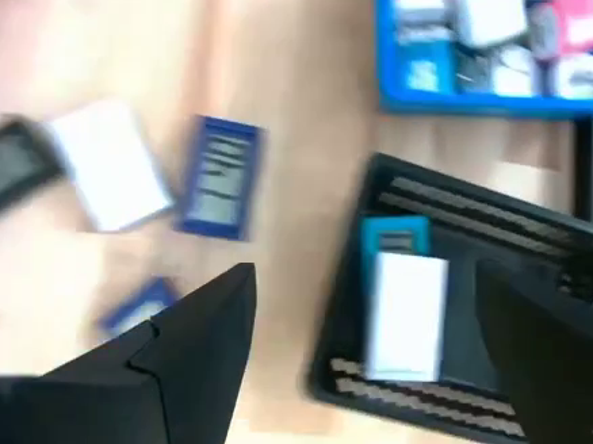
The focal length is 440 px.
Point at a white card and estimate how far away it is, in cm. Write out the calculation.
Location: (106, 154)
Opposite edges: (84, 107), (136, 221)
Apparent span = sqrt((136 - 84)^2 + (221 - 107)^2) = 125 px
Actual span ≈ 6.5 cm
Depth = focal length * actual span / apparent span = 440 * 6.5 / 125 = 22.9 cm
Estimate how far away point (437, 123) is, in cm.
26.8
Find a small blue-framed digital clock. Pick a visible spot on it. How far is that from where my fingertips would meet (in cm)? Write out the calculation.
Where the fingertips would meet: at (376, 287), depth ≈ 10.9 cm
Small blue-framed digital clock: at (225, 148), depth ≈ 23.4 cm
Forward = object depth - fingertip depth = 23.4 - 10.9 = 12.5 cm
Right of the fingertips ≈ -6.8 cm
Down from the fingertips ≈ -5.2 cm
Straight-line distance = sqrt(forward^2 + right^2 + down^2) = sqrt(12.5^2 + (-6.8)^2 + (-5.2)^2) = 15.2 cm
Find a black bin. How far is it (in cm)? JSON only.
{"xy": [577, 256], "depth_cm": 25.2}
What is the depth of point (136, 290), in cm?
22.9
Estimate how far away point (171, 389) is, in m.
0.06
